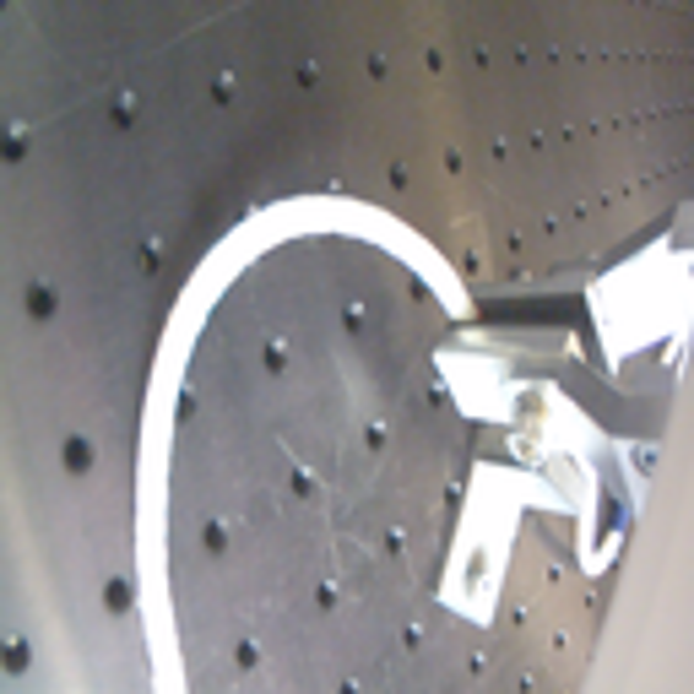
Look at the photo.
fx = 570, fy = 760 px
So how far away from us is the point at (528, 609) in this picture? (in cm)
about 19.1 centimetres
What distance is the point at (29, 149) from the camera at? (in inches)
about 3.9 inches
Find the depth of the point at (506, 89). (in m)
about 0.186 metres
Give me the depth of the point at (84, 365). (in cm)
about 10.5 centimetres
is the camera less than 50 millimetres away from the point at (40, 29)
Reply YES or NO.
NO
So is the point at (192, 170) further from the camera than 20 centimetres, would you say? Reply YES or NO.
NO
